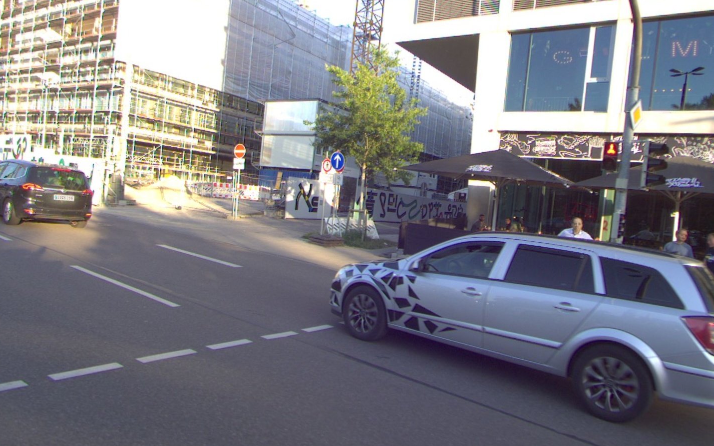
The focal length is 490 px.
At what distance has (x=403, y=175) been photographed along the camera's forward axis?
57.5 feet

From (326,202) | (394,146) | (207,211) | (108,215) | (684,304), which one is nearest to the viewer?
(684,304)

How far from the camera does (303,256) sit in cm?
1366

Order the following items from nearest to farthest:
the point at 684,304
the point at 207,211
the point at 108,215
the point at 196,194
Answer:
the point at 684,304 < the point at 108,215 < the point at 207,211 < the point at 196,194

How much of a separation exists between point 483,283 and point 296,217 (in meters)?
20.9

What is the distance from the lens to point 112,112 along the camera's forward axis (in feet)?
133

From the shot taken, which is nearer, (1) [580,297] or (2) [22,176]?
(1) [580,297]

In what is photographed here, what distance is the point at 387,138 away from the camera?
58.2ft

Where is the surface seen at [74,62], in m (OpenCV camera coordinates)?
(-25.79, -14.11, 45.52)

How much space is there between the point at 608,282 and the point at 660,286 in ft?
1.31

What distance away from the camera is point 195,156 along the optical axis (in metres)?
48.8

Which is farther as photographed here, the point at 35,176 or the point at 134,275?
the point at 35,176

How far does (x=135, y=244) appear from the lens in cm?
1201

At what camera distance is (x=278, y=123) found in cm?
4276

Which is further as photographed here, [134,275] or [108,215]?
[108,215]

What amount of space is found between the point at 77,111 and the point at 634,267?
158 ft

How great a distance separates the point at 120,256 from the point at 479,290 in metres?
7.65

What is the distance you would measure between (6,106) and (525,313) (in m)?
63.8

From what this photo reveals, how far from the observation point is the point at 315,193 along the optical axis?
87.2ft

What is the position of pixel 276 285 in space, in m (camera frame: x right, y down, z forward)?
(-1.41, 1.06, 8.73)

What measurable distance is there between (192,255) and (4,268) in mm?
4299

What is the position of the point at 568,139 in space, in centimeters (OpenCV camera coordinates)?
(763, -288, 1745)

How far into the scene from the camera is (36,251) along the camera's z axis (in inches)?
362
